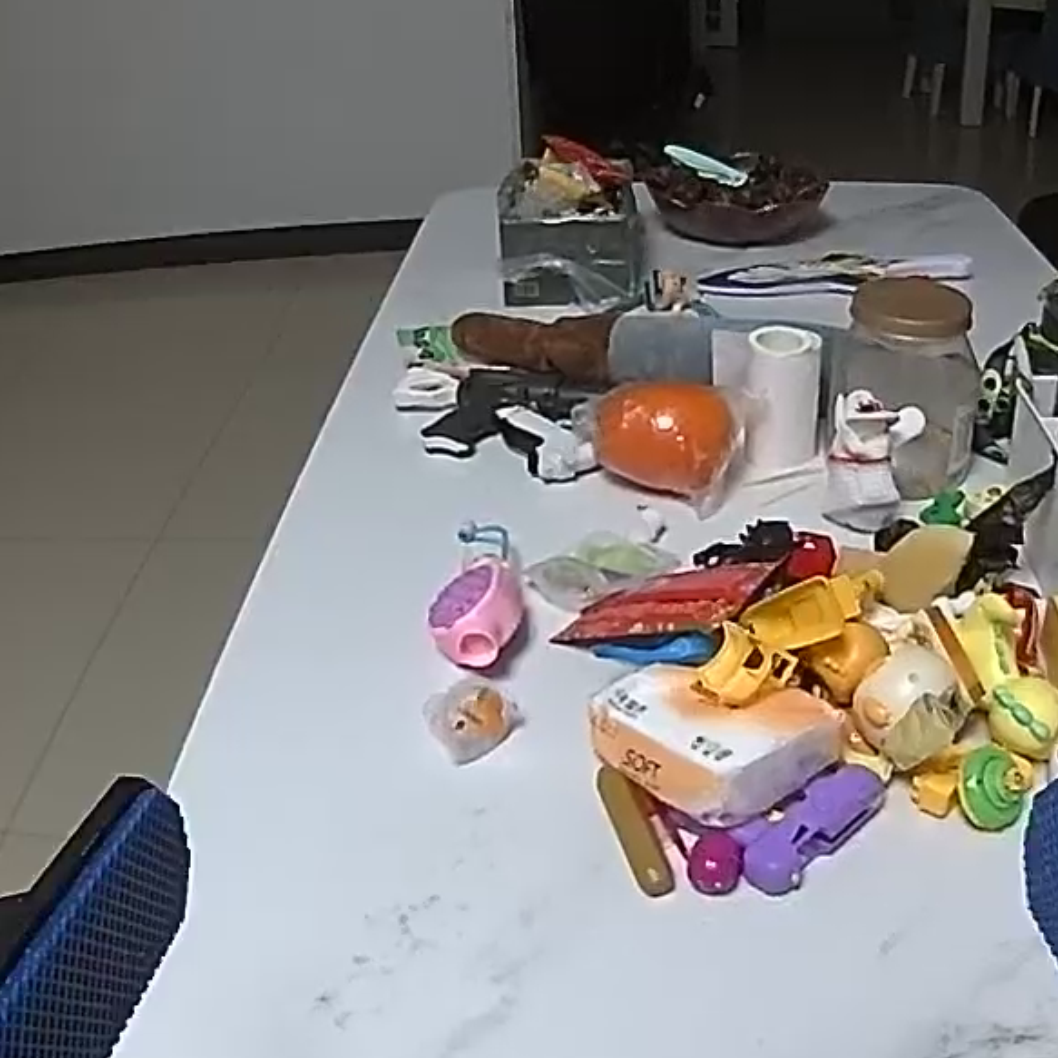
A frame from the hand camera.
the orange-and-white tissue pack est. width	6.3 centimetres
the red wrapper at pixel (661, 608) distance from the orange-and-white tissue pack at pixel (712, 739)	11.8 centimetres
physical length of the orange-and-white tissue pack	13.3 centimetres
